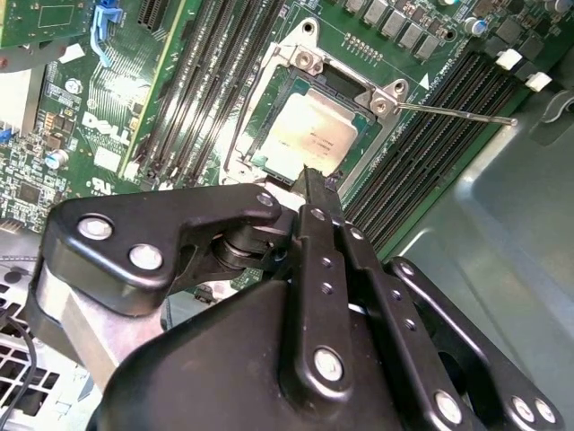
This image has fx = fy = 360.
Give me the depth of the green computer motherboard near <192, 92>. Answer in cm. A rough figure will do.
18 centimeters
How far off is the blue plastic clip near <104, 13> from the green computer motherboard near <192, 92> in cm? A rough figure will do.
5 centimeters
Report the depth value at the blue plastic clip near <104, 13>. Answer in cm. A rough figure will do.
15 centimeters
